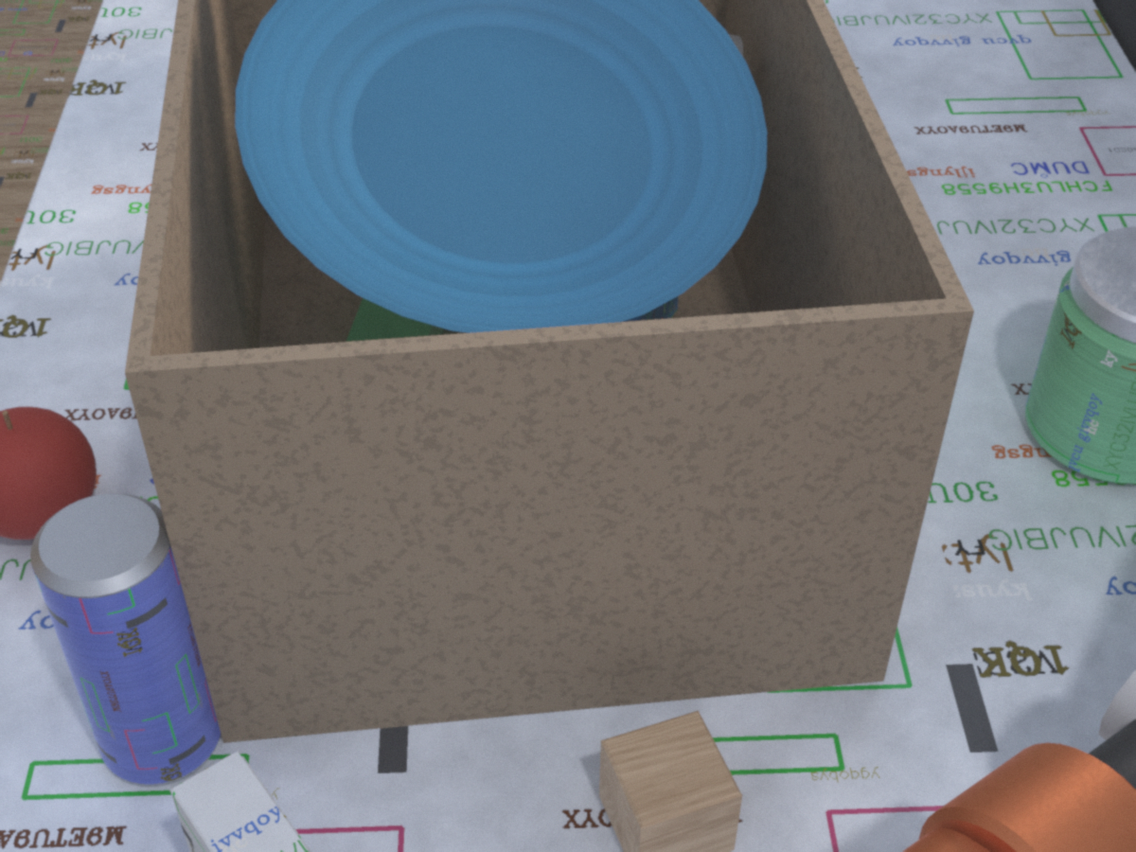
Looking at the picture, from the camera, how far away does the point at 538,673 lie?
0.66 m

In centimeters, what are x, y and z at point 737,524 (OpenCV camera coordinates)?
(6.8, 4.0, 61.0)

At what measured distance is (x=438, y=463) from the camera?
56.7cm

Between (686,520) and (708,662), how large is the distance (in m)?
0.10

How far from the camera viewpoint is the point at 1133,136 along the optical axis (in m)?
1.02

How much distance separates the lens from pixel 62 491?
2.392 ft

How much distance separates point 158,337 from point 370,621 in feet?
0.50

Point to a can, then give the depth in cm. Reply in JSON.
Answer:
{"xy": [127, 636], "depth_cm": 58.3}

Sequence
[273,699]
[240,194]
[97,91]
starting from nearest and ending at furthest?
[273,699]
[240,194]
[97,91]

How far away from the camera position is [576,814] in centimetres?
64.6

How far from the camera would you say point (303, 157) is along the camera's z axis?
2.190 ft

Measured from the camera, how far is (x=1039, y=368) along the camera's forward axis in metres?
0.79

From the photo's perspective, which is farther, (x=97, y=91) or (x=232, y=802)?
(x=97, y=91)

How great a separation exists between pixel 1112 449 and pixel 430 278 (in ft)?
1.19

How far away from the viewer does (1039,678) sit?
69.9cm

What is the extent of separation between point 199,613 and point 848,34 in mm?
723

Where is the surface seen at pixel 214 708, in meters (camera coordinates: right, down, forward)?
(-0.153, 0.122, 0.654)

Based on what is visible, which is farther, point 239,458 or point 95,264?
point 95,264
